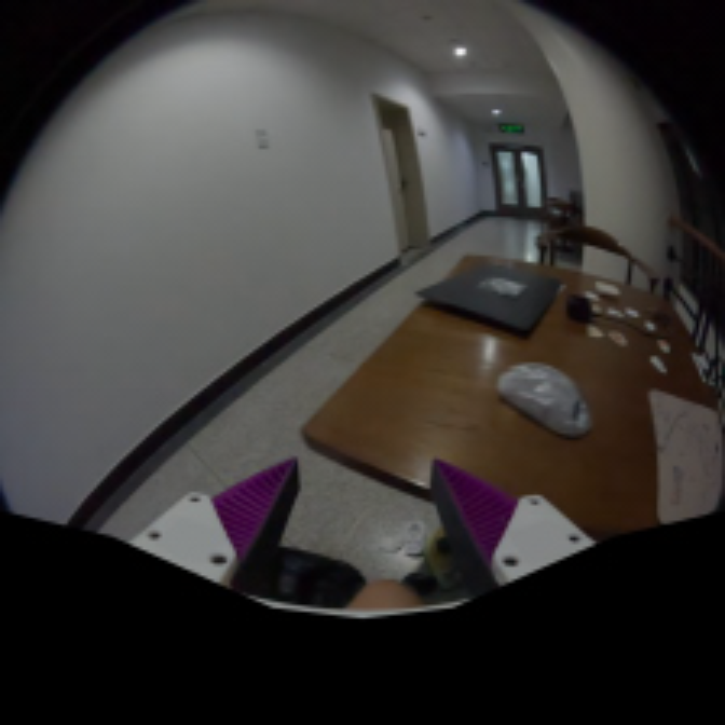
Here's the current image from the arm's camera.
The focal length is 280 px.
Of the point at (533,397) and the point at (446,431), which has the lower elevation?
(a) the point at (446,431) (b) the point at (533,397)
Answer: a
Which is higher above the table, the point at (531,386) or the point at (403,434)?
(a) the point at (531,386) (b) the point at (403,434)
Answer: a
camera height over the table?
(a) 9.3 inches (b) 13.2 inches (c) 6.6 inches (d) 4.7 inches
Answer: a
